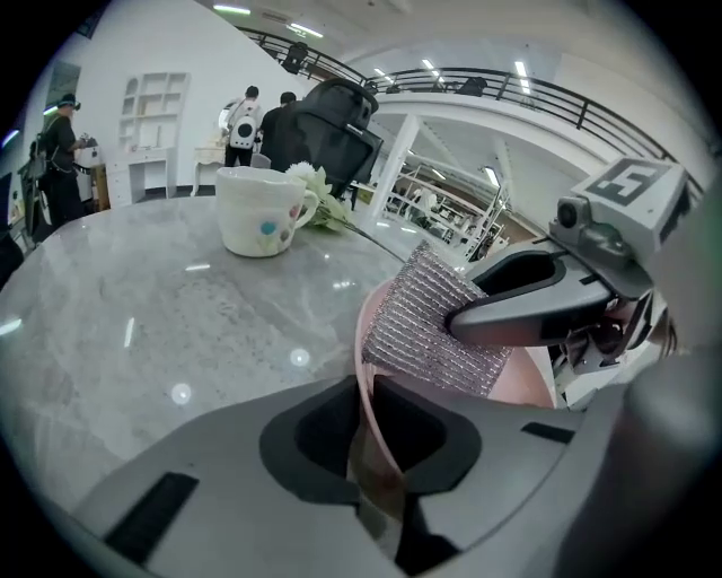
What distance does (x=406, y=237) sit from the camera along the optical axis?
487mm

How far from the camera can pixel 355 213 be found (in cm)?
48.6

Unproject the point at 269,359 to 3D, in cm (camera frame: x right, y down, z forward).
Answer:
(-6.7, 4.7, 10.5)

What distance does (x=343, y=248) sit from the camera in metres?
0.272

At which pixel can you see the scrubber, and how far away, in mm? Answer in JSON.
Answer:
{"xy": [425, 323], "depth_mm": 107}

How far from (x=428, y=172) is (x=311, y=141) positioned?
16.003ft

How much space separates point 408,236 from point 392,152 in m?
3.339

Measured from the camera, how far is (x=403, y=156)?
2.670 meters

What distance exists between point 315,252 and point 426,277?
0.175 m

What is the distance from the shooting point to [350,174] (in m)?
0.753

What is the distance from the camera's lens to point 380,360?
0.368 ft

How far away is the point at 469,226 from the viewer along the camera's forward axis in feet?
8.060

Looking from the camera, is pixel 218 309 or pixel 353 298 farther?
pixel 353 298

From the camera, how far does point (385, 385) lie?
0.308 ft

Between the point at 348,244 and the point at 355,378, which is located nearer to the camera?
the point at 355,378

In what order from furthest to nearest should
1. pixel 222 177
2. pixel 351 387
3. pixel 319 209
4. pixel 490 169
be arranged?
pixel 490 169 > pixel 319 209 > pixel 222 177 > pixel 351 387

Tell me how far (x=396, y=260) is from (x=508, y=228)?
19.176 feet

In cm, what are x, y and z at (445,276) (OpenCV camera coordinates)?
(5.2, -1.1, 10.5)
